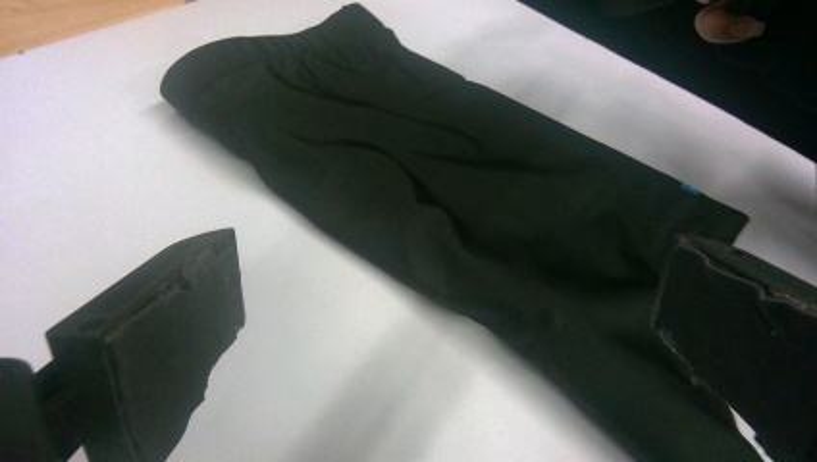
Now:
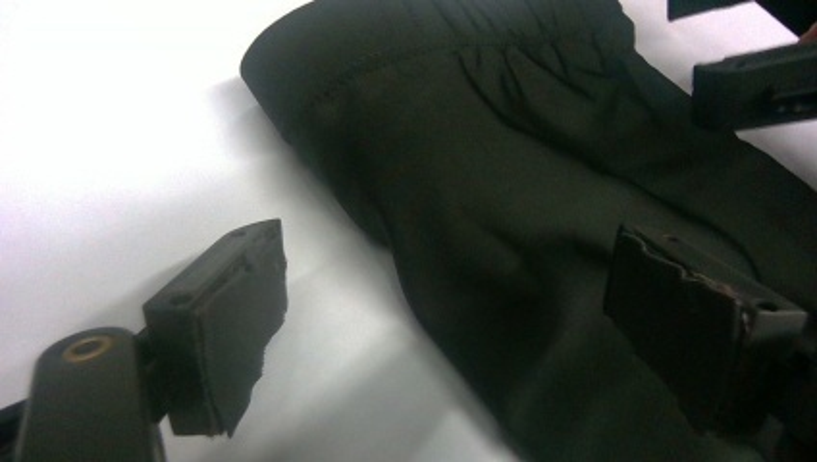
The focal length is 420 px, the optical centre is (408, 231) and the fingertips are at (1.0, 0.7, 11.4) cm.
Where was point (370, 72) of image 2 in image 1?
[221, 79]
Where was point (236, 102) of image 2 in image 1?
[161, 112]
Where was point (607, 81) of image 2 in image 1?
[379, 64]
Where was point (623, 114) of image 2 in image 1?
[391, 79]
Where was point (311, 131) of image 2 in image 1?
[199, 111]
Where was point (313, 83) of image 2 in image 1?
[195, 88]
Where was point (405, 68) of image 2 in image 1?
[237, 75]
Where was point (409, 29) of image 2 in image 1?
[238, 57]
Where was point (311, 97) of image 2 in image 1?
[196, 93]
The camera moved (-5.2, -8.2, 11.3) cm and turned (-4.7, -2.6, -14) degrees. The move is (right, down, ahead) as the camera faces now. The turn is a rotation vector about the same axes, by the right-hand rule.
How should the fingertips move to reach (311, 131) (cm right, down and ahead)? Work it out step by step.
In image 1: (199, 111)
Lens distortion: small
Corrected for the turn = (199, 111) rotated by (4.7, 2.6, 14) degrees = (255, 30)
Shift in y = 30 - 131 = -101 px
Pixels from centre = 30 - 231 = -201 px
Depth = (focal length * move down - pixels from centre * move ahead) / shift = (420 * (-8.2) - (-201) * 11.3) / (-101) = (-3444 - (-2271.3)) / (-101) = -1172.7 / (-101) = 11.6 cm
Right of the camera = (x - centre x) * depth / focal length = (311 - 408) * 11.6 / 420 = -2.7 cm
Down from the camera = (y - centre y) * depth / focal length = (131 - 231) * 11.6 / 420 = -2.8 cm
Offset = (right, down, depth) - fingertips = (-2.7, -2.8, 11.6) - (1.0, 0.7, 11.4) = (-3.7, -3.5, 0.2) cm
If I closed now, would that point be between the fingertips? no
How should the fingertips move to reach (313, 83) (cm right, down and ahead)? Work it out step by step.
In image 1: (195, 88)
Lens distortion: small
Corrected for the turn = (195, 88) rotated by (4.7, 2.6, 14) degrees = (256, 5)
Shift in y = 5 - 83 = -78 px
Pixels from centre = 5 - 231 = -226 px
Depth = (focal length * move down - pixels from centre * move ahead) / shift = (420 * (-8.2) - (-226) * 11.3) / (-78) = (-3444 - (-2553.8)) / (-78) = -890.2 / (-78) = 11.4 cm
Right of the camera = (x - centre x) * depth / focal length = (313 - 408) * 11.4 / 420 = -2.6 cm
Down from the camera = (y - centre y) * depth / focal length = (83 - 231) * 11.4 / 420 = -4.0 cm
Offset = (right, down, depth) - fingertips = (-2.6, -4.0, 11.4) - (1.0, 0.7, 11.4) = (-3.6, -4.7, 0.0) cm
If I closed now, would that point be between the fingertips? no
